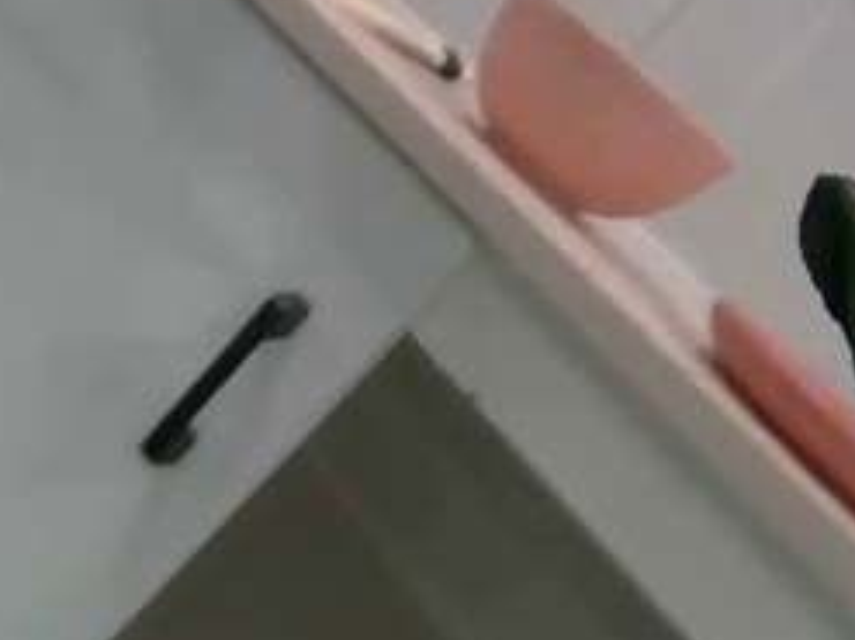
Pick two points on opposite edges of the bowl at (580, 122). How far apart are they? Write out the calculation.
Physical span ≈ 11.8 cm
Edge pixels: (489, 39), (670, 205)
Apparent span = √((670 - 489)² + (205 - 39)²) = 246 px
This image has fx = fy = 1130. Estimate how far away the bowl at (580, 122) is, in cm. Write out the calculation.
Depth = focal length · physical span / apparent span = 1130 · 11.8 / 246 = 54.2 cm
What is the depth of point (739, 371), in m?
0.451
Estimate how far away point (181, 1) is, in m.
0.531
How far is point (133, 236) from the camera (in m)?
0.534
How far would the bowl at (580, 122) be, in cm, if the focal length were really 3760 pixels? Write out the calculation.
Depth = focal length · physical span / apparent span = 3760 · 11.8 / 246 = 180.4 cm
